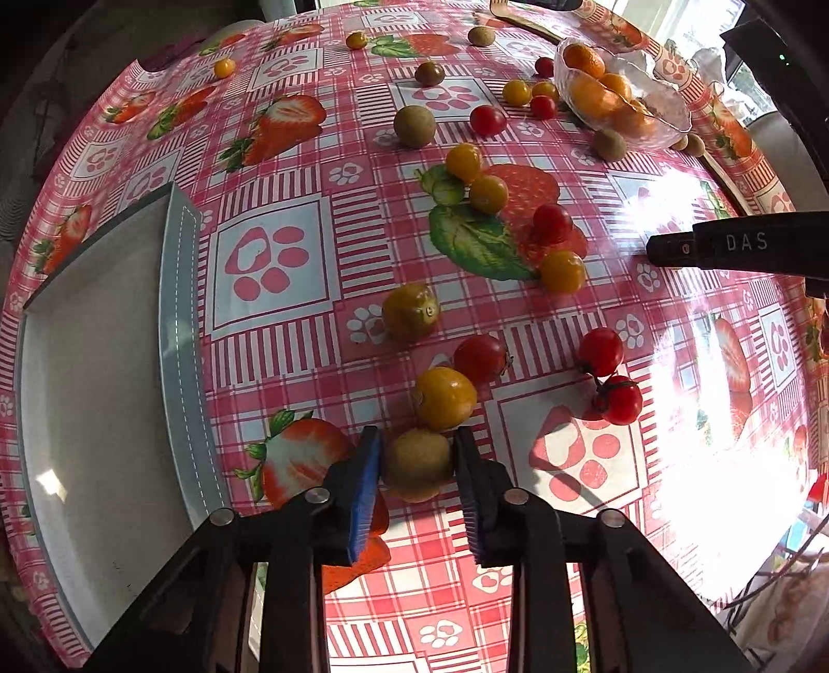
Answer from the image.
<question>The yellow tomato near (444,393) remains still. In the picture, must the brown fruit near (415,125) travel down or up to get to it?</question>
<answer>Down</answer>
<question>Is the yellow tomato near (444,393) narrow enough for a 0.5 inches grip?</question>
<answer>No</answer>
